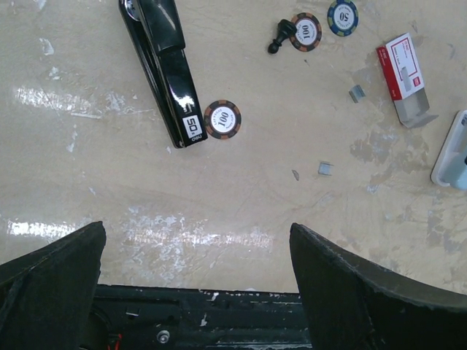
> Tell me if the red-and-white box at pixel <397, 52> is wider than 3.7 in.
no
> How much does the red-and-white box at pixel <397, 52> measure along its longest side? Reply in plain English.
Maybe 2.6 in.
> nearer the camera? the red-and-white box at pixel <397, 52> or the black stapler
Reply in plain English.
That's the black stapler.
